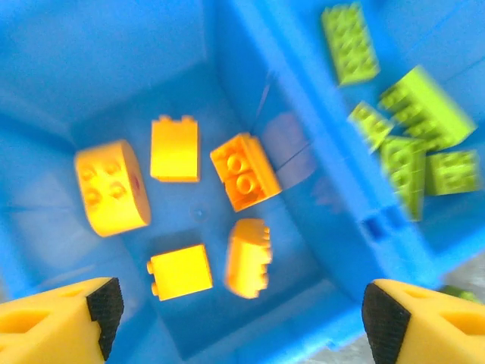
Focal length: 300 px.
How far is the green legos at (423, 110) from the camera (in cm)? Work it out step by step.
Real size ≈ 6.3 cm
Edges: (396, 82), (456, 144)
Size in the image = √((456 − 396)² + (144 − 82)²) = 86 px
Depth = focal length × real size ÷ size in the image = 300 × 6.3 ÷ 86 = 22.0 cm
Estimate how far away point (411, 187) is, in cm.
23.1
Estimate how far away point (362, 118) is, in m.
0.229
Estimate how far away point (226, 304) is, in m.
0.228
